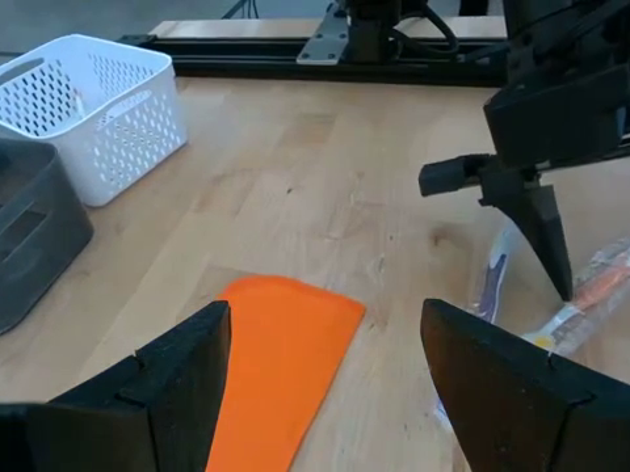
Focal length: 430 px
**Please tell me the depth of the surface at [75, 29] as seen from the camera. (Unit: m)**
3.078 metres

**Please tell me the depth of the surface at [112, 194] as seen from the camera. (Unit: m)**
0.381 metres

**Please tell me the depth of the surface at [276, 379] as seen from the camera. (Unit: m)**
0.254 metres

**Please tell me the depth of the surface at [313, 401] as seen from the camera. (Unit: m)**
0.243 metres

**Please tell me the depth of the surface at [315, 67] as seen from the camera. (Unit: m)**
0.484 metres

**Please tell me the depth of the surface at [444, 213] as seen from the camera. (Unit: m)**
0.336 metres

